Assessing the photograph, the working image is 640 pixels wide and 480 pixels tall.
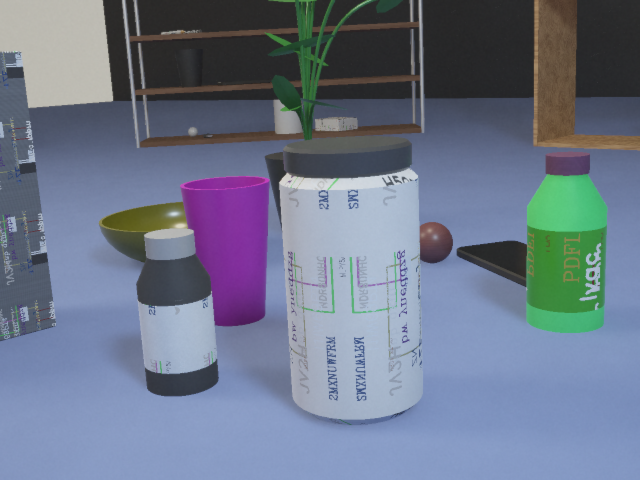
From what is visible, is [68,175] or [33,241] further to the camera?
[68,175]

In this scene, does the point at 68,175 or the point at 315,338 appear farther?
the point at 68,175

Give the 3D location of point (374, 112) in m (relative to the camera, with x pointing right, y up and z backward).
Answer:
(0.206, 0.482, -3.003)

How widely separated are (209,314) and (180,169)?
44.65 inches

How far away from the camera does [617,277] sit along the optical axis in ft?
2.262

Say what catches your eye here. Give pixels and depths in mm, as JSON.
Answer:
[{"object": "cup", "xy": [231, 242], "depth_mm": 592}, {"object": "jar", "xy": [352, 277], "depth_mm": 411}]

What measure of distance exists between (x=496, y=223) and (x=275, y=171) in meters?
0.267

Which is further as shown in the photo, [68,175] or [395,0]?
[68,175]

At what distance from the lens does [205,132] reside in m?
2.473

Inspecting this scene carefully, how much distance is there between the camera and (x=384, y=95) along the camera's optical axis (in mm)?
3985

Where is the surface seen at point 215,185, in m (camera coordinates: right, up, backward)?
(-0.084, 0.044, -0.641)

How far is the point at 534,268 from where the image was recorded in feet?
1.859

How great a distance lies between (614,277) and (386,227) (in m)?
0.359

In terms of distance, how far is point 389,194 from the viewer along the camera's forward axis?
0.407 metres

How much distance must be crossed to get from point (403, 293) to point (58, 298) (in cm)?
40.3

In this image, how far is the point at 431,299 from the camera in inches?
25.75

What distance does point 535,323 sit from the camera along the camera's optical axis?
574 mm

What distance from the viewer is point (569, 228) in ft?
1.784
